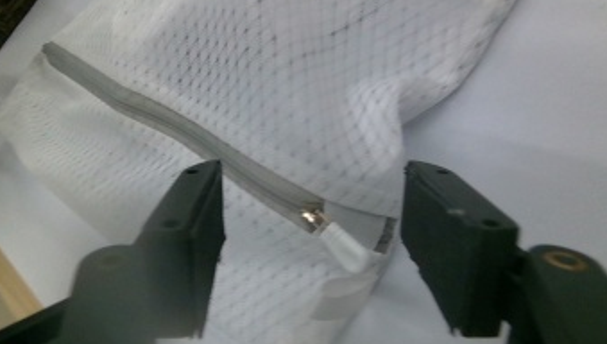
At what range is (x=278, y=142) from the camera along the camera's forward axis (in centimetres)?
17.2

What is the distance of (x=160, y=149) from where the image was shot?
207 millimetres

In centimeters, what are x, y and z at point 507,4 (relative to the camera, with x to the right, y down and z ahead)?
(9.0, -7.4, 17.6)

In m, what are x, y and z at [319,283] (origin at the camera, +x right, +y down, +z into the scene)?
(0.006, 0.045, 0.156)

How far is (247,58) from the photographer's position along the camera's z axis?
0.596 feet

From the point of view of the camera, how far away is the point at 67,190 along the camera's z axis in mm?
226

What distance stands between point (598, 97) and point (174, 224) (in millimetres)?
163

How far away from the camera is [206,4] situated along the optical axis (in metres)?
0.182

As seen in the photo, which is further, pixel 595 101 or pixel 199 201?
pixel 595 101

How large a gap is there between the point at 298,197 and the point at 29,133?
21.6cm

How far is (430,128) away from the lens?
172 millimetres

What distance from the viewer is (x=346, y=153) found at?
0.522 feet

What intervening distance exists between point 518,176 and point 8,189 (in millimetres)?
313

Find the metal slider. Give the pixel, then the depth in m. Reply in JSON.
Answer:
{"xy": [314, 217], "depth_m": 0.158}

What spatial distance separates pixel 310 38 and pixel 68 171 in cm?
16.8

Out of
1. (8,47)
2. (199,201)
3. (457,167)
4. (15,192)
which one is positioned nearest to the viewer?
(199,201)

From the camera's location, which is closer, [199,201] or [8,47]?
[199,201]

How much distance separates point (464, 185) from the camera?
8.8 cm
